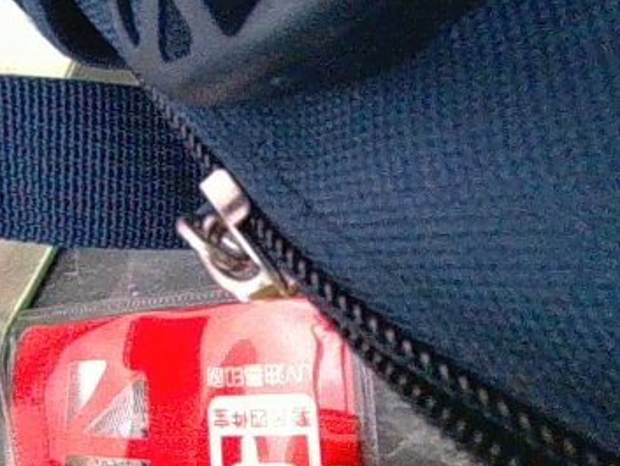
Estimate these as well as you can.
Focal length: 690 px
Query: In this picture, how far from the camera is the dark backpack strap @ column 21, row 152?
Result: Looks like 97 mm.
Query: Who's closer to the camera, the point at column 78, row 118 or the point at column 301, row 266?
Result: The closer one is the point at column 301, row 266.
Query: How far does the point at column 331, row 445 lie from the point of view of this shot?
Result: Close to 95 mm.
Query: Tell me the distance from the viewpoint to the point at column 420, row 422.
Result: About 89 mm.
Query: Range to the point at column 605, row 102?
Result: It's roughly 47 mm from the lens.
Query: What's the as-the-crow-flies distance from the dark backpack strap @ column 21, row 152 to the point at column 297, row 259?
Result: ~53 mm
Query: How far are the point at column 301, row 266 and the point at column 78, row 118 from each other?
Result: Roughly 50 mm.
